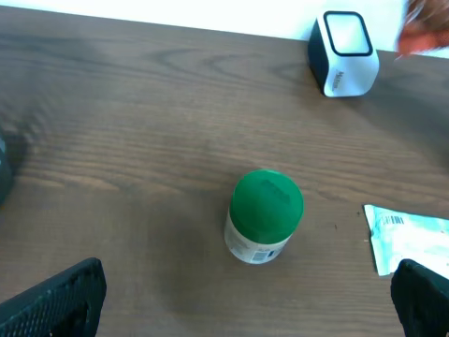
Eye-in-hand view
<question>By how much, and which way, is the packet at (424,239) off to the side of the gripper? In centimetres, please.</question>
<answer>19.8 cm right.</answer>
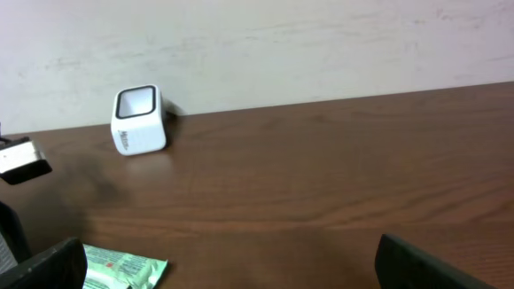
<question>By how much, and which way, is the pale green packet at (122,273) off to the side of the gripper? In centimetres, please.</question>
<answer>9.6 cm left.</answer>
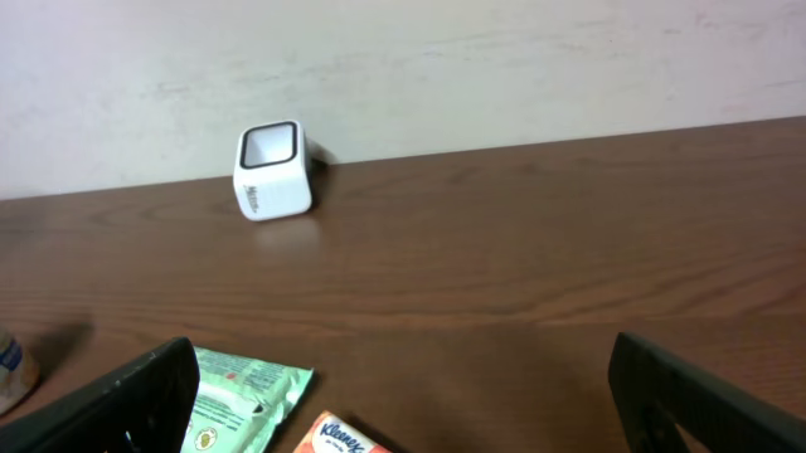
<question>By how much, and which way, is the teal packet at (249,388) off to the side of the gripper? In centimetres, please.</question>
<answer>9.8 cm left.</answer>
